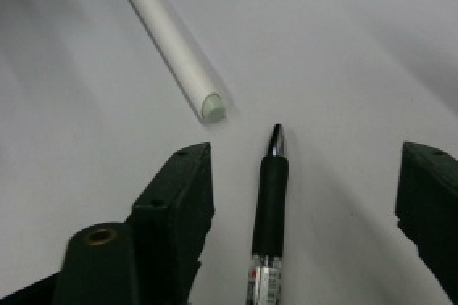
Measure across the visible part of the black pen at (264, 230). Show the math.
True span ≈ 1.1 cm
Endpoints: (253, 229), (283, 232)
Span in pixels = √((283 - 253)² + (232 - 229)²) = 30 px
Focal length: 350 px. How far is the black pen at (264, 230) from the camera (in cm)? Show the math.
Distance from the camera = focal length · true span / span in pixels = 350 · 1.1 / 30 = 12.8 cm
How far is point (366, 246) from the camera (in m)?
0.133
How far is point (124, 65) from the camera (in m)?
0.176
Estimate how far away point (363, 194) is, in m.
0.141
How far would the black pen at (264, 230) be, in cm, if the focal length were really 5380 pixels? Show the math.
Distance from the camera = focal length · true span / span in pixels = 5380 · 1.1 / 30 = 197.3 cm
